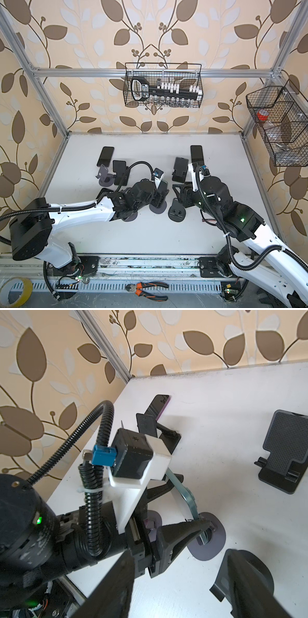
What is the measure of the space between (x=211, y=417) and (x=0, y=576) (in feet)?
1.591

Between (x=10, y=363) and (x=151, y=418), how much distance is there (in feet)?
1.670

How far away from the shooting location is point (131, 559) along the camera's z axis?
0.312 ft

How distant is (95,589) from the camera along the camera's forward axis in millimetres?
71

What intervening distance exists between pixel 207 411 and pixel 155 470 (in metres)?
0.411

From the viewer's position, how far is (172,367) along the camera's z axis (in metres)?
0.699

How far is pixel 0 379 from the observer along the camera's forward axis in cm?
60.0

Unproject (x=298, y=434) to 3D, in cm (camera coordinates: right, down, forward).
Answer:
(22.9, -4.4, 24.7)

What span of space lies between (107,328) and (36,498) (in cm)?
78.1

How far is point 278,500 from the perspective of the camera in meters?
0.305

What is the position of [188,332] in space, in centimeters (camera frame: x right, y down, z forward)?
(11.6, -40.2, 55.4)

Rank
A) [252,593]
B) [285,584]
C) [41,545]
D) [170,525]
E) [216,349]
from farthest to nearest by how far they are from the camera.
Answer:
[216,349] > [285,584] > [170,525] > [41,545] > [252,593]

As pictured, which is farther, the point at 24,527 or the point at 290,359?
the point at 290,359

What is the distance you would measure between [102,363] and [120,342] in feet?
0.416

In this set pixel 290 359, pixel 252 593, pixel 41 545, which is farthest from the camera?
pixel 290 359

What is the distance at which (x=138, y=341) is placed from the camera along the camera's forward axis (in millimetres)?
689

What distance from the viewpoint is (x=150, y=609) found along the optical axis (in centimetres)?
34.1

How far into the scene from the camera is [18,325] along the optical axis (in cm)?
60.1

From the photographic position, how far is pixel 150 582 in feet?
1.195

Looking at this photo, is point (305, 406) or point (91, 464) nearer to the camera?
point (91, 464)

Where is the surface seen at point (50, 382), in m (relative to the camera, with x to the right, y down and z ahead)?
(-0.368, -0.275, 0.689)

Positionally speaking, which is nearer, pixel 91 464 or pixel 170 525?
pixel 91 464

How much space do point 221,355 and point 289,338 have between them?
194mm
